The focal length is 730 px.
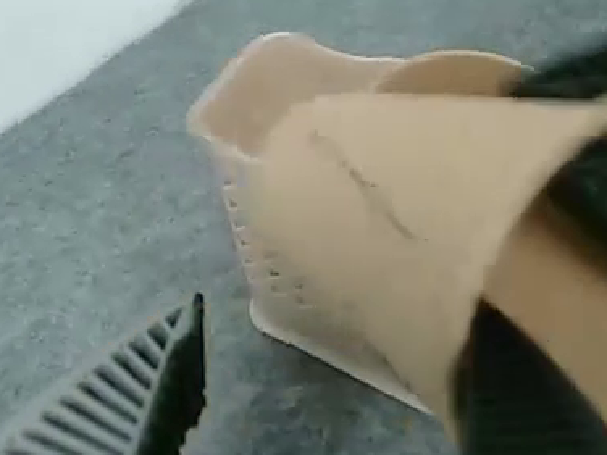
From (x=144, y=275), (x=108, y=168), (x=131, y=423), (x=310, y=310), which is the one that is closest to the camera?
(x=131, y=423)

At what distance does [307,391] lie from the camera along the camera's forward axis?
0.387 metres

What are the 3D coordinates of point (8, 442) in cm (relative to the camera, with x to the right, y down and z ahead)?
(-3.6, 2.6, 9.0)

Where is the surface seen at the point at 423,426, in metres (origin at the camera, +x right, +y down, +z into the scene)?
(0.059, 0.098, 0.371)

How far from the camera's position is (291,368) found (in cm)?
39.5

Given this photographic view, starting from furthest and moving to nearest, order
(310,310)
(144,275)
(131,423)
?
(144,275)
(310,310)
(131,423)

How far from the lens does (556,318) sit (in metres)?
0.146

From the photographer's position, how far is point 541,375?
105 mm

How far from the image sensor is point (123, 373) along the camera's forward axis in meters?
0.103

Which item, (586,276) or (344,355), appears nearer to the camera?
(586,276)

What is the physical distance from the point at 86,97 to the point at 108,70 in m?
0.033

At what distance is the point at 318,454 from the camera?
1.203 ft

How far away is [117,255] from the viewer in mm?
451

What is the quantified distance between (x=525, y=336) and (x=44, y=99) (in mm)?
510

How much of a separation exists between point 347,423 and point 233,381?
0.065 m

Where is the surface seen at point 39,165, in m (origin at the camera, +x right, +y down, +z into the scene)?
(-0.188, -0.044, 0.508)

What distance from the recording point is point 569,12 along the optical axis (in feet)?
1.781

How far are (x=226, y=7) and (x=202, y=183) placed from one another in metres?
0.193

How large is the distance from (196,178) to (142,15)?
0.608ft

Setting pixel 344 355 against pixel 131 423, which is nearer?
pixel 131 423

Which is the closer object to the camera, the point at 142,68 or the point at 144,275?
the point at 144,275

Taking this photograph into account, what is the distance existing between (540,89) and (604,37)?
16.37 inches

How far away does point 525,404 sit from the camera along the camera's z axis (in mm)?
99
